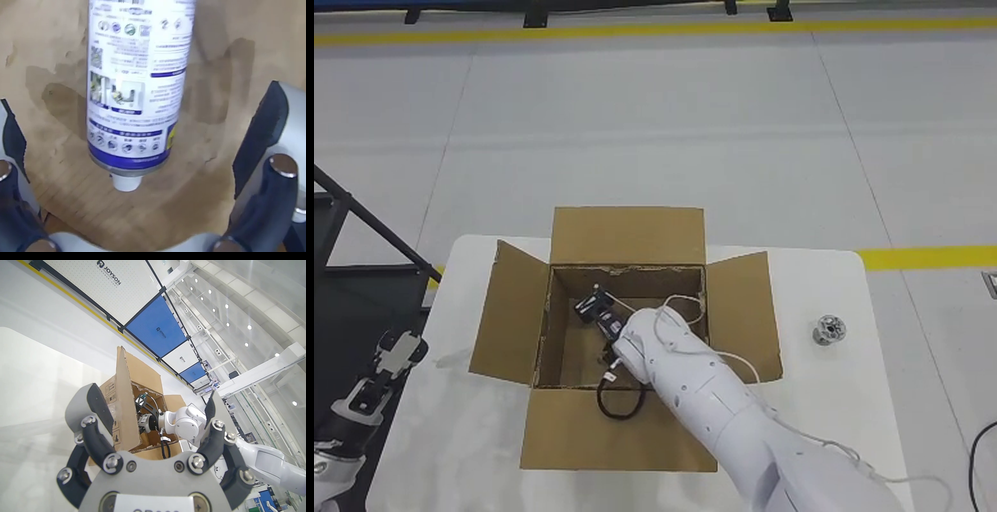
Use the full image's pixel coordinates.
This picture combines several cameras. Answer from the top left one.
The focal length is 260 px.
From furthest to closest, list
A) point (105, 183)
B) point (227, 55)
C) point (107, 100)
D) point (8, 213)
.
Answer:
1. point (105, 183)
2. point (227, 55)
3. point (107, 100)
4. point (8, 213)

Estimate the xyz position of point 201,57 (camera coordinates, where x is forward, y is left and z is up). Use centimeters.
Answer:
(14.1, -2.6, 3.7)

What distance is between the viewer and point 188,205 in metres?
0.19

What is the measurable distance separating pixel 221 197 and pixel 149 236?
61 millimetres

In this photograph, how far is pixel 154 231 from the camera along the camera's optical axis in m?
0.20

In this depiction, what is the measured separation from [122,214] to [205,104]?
100 mm

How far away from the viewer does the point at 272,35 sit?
0.14 metres

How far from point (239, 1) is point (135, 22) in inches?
2.80

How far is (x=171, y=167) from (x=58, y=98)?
8.5cm

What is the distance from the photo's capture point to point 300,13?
0.13m

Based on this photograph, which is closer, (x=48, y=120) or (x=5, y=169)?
(x=5, y=169)

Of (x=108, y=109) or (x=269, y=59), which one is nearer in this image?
(x=108, y=109)

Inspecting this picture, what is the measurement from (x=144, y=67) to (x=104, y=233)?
15.1cm

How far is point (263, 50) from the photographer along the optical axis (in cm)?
13.9

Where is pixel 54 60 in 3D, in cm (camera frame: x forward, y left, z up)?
(14.1, 5.7, 3.6)

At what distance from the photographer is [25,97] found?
15.2 cm

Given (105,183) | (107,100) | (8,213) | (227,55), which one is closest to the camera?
(8,213)

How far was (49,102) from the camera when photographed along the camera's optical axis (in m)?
0.15

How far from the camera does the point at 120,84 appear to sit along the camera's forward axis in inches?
3.88

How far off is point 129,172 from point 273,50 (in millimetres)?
101

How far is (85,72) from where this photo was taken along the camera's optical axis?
5.71 inches

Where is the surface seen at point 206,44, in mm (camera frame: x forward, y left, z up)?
(137, -29, 43)

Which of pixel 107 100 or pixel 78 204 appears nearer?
pixel 107 100
